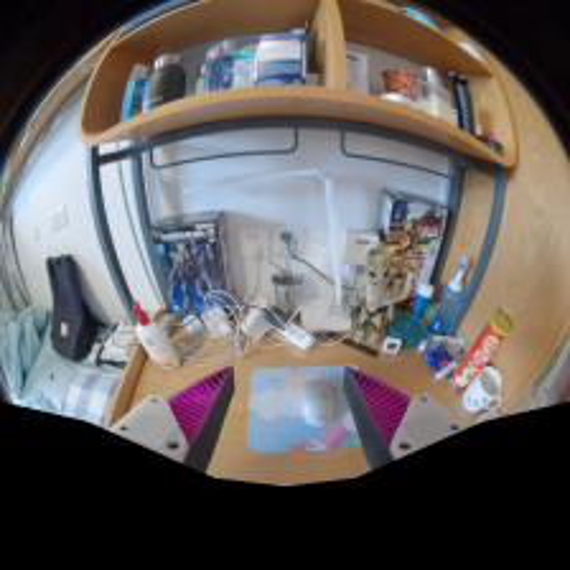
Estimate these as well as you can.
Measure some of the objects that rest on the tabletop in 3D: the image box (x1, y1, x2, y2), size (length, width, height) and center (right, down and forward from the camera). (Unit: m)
white power strip: [277, 323, 316, 349], [0.082, 0.043, 0.049], [0.034, 0.138, 0.548] m

